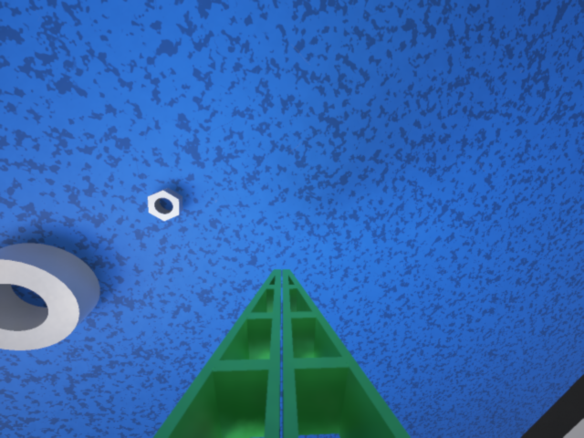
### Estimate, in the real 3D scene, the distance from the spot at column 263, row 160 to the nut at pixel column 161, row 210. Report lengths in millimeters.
69 millimeters.

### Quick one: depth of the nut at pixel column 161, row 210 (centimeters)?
12.9 centimeters.

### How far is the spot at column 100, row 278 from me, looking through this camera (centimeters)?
14.0 centimeters.

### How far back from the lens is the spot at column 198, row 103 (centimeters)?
11.8 centimeters.

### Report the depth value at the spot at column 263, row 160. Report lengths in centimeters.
13.5 centimeters.

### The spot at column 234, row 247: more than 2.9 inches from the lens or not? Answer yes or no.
Yes.

